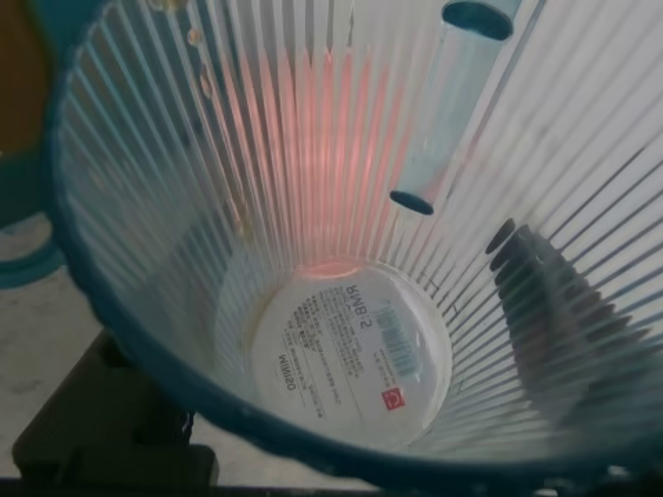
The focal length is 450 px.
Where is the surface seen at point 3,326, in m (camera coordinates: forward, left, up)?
(0.212, 0.160, -0.038)

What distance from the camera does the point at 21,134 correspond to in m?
0.211

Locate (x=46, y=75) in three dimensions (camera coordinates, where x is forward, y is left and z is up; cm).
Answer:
(21.9, 14.3, 8.7)

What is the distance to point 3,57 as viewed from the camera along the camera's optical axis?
0.675 ft

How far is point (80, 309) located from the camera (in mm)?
242

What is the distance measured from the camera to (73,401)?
72 millimetres

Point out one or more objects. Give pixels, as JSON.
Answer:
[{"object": "cup", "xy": [337, 344]}]

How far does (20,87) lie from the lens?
0.211 meters

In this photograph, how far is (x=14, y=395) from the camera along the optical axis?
0.215 m

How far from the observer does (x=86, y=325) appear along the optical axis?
0.244 metres

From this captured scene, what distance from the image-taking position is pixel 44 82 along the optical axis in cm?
21.9
